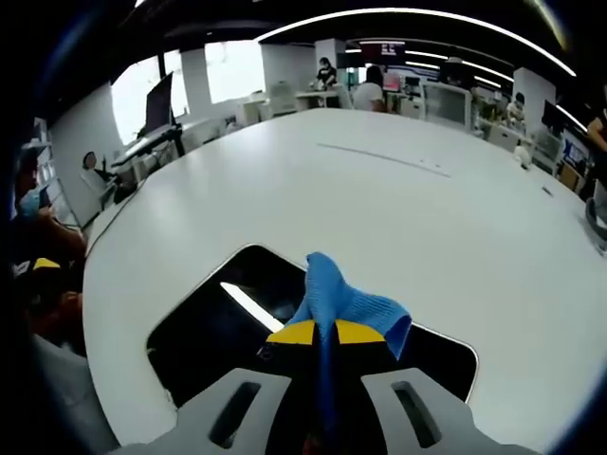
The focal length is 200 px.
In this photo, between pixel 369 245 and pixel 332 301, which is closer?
pixel 332 301

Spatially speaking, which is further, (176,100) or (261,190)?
(176,100)

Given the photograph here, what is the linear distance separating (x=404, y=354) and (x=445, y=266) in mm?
96

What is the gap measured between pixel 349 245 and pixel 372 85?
2114 millimetres

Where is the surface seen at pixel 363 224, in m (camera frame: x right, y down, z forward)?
(0.052, -0.008, 0.211)

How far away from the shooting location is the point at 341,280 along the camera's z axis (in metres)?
0.13

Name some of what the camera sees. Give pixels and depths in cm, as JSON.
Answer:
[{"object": "blue cleaning cloth", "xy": [344, 301], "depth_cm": 11.8}]

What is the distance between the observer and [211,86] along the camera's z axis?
133.46 inches

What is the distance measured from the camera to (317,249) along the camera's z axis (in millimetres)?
188

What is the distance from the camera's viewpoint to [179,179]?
37.8 cm

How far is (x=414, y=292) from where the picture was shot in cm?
14.4

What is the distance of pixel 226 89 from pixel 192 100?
921 millimetres

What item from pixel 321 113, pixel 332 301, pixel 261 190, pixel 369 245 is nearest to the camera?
pixel 332 301

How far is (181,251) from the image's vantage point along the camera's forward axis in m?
0.20

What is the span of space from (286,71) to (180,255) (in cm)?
640.9

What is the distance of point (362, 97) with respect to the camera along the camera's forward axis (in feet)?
5.35

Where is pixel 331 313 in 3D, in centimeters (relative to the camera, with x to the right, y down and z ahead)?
(1.0, 4.8, 11.0)

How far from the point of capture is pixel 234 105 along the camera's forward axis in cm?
404.2
